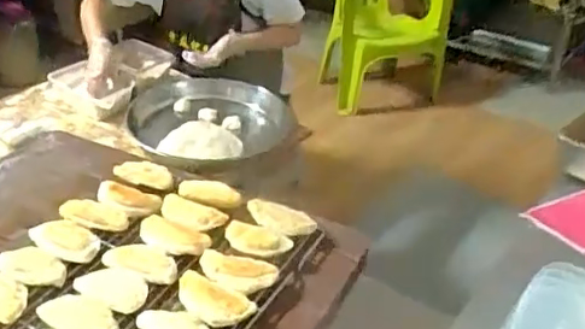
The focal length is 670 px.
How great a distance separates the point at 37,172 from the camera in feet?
3.41

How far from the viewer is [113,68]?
5.559ft

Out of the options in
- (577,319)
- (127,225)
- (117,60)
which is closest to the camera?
(577,319)

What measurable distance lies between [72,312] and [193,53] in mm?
1066

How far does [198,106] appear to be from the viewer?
174.4cm

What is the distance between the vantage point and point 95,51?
1.67 meters

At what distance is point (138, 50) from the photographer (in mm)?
1739

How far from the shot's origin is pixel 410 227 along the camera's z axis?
223.1 centimetres

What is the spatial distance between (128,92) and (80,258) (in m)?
0.86

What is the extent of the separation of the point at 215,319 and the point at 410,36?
2.29 m

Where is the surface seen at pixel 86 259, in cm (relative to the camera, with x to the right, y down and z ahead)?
(-26.4, 12.2, 84.5)

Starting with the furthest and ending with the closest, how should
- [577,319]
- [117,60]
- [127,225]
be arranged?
[117,60]
[127,225]
[577,319]

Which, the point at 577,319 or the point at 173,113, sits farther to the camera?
the point at 173,113

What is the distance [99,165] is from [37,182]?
0.10m

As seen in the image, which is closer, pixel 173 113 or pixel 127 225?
pixel 127 225

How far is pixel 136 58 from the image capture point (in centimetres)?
169.9

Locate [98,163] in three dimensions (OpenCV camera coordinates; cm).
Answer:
(-31.6, -0.1, 106.6)

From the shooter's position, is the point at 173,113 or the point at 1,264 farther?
the point at 173,113

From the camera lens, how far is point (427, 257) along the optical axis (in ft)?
6.78

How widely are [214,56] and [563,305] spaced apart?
1.16m

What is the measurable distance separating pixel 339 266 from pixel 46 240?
15.24 inches

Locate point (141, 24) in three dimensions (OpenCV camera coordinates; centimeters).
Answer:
(-43.1, -39.9, 186.8)

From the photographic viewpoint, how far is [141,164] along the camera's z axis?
3.310 ft
